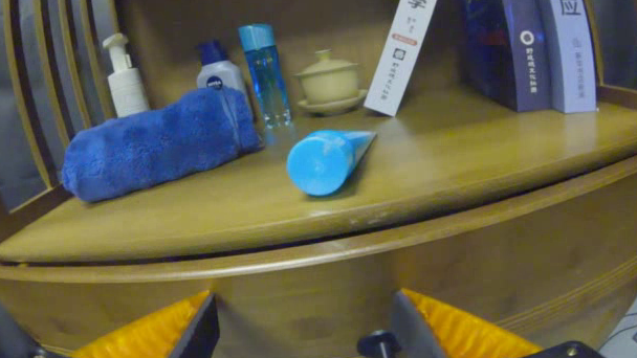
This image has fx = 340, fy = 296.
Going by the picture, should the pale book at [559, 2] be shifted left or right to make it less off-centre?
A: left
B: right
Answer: A
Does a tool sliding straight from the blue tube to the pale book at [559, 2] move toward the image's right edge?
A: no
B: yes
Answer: B
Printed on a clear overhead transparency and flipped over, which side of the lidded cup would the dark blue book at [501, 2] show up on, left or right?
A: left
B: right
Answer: A
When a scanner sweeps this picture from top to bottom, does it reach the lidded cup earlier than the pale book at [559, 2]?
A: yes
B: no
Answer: B
